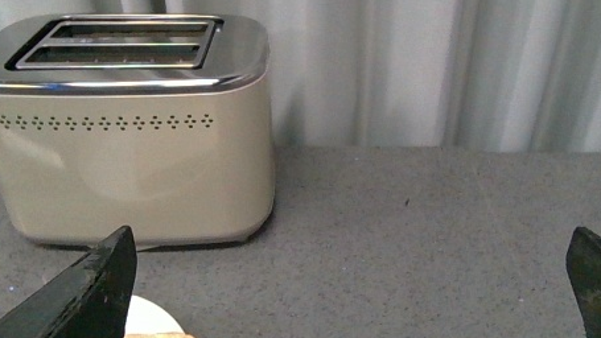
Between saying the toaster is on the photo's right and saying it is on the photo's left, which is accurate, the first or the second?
The second
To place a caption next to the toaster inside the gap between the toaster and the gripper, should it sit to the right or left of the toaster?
Right
